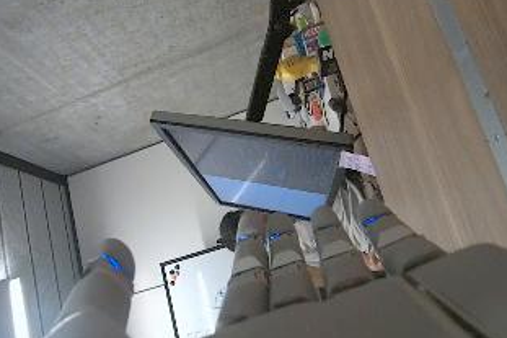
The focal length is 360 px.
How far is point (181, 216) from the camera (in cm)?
247.1
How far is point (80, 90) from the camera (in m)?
1.762
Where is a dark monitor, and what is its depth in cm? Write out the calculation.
Position in the image: (264, 167)
Endpoints: (178, 158), (341, 177)
Apparent size = √((341 - 178)² + (177 - 158)²) = 164 px
Real size ≈ 36.4 cm
Depth = focal length · real size / apparent size = 360 · 36.4 / 164 = 79.9 cm
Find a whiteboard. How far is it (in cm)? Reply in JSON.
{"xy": [196, 275], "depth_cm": 208.7}
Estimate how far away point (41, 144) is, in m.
2.169
